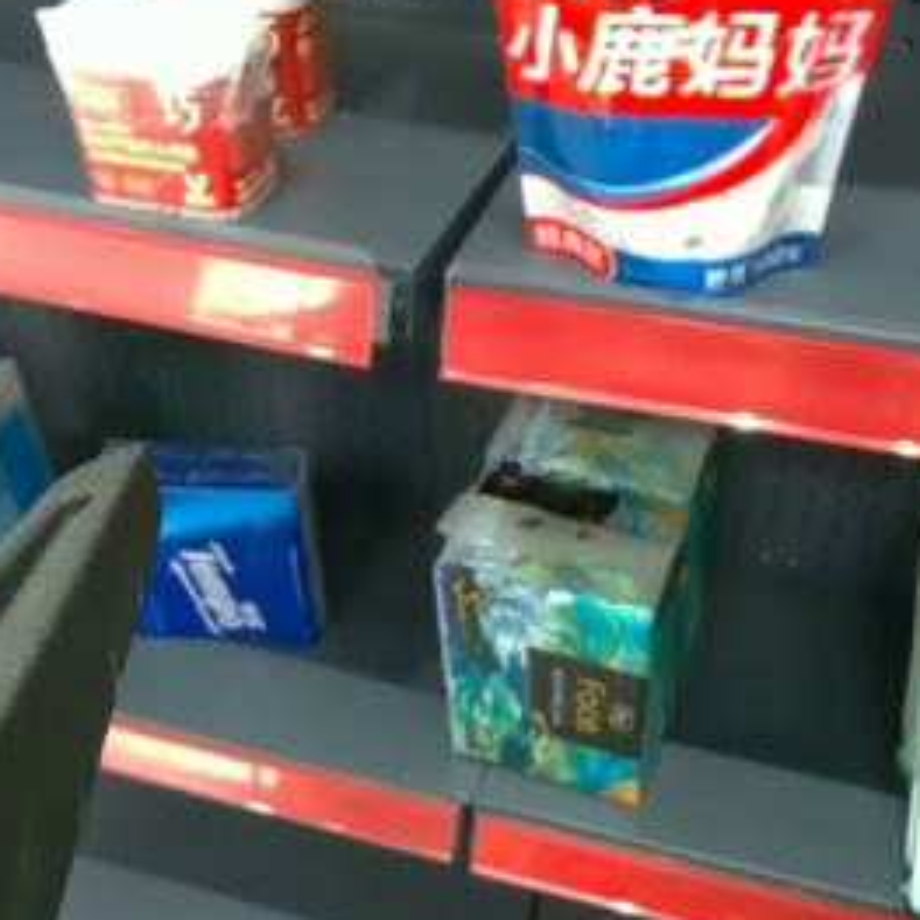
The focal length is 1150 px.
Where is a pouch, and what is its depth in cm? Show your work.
Position in the image: (680, 71)
Opposite edges: (508, 96), (858, 96)
Apparent size = 858 − 508 = 350 px
Physical size ≈ 13.3 cm
Distance from the camera = focal length × physical size ÷ apparent size = 1150 × 13.3 ÷ 350 = 43.7 cm
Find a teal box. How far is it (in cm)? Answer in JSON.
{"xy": [575, 613], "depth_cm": 62.9}
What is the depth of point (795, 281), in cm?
47.5
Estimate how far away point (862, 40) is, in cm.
42.0
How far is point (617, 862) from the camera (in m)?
0.701
